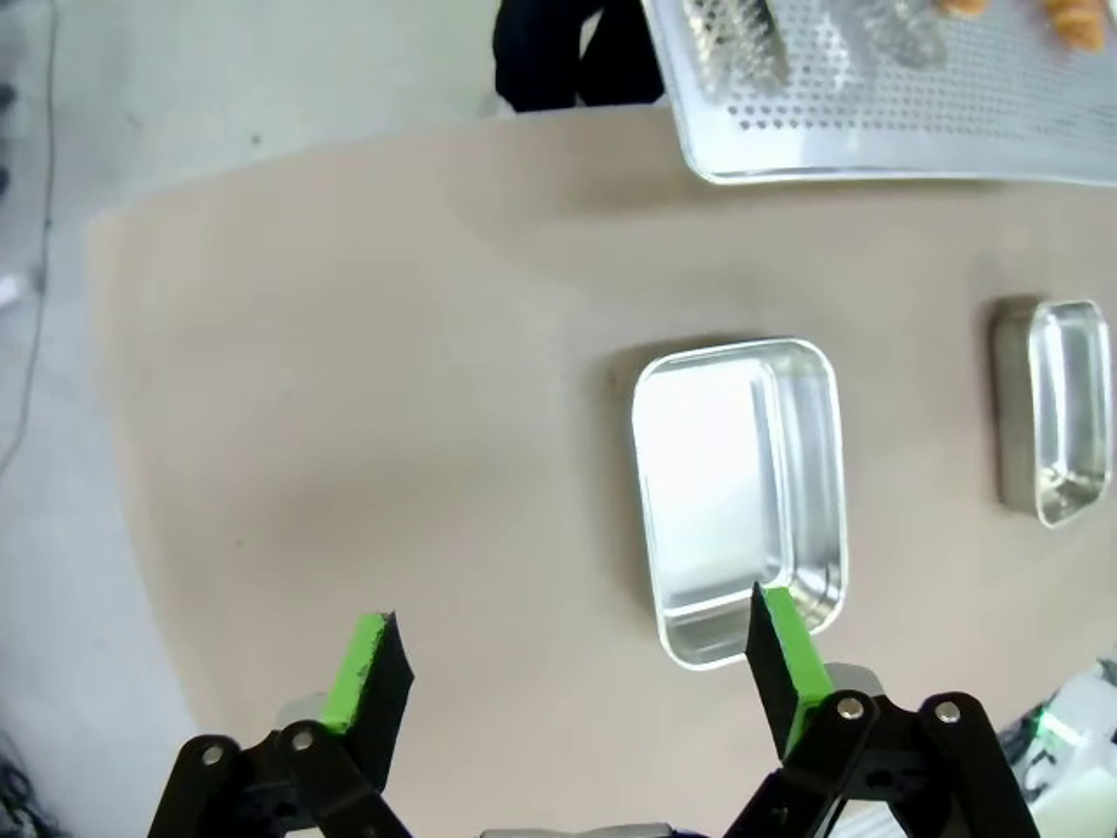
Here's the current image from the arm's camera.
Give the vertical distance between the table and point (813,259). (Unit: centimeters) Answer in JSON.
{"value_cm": 0.0}
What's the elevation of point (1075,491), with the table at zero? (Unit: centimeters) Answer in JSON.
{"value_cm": 2.4}
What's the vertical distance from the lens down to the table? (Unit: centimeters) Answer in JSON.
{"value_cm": 36.9}
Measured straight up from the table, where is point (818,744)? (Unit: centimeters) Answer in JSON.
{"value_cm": 29.8}
